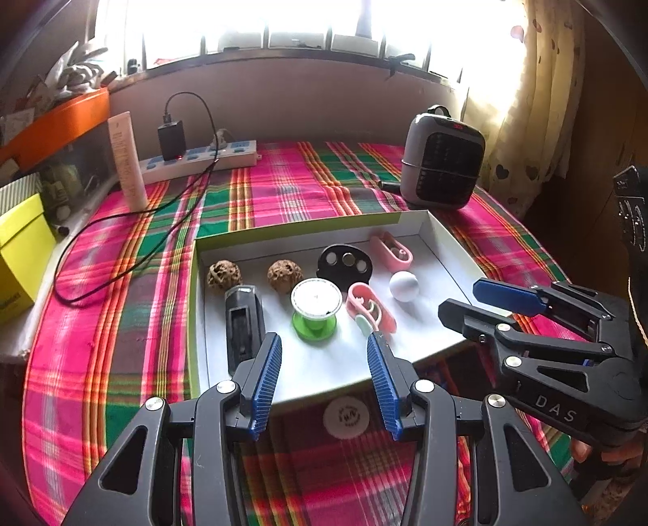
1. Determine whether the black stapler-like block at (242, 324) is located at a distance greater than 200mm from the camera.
no
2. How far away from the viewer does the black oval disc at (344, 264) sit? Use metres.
0.206m
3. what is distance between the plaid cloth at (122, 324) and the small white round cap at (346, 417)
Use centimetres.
20.1cm
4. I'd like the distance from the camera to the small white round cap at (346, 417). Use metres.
0.128m
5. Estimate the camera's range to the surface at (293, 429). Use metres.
0.135m
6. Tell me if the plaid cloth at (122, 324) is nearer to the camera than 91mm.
no
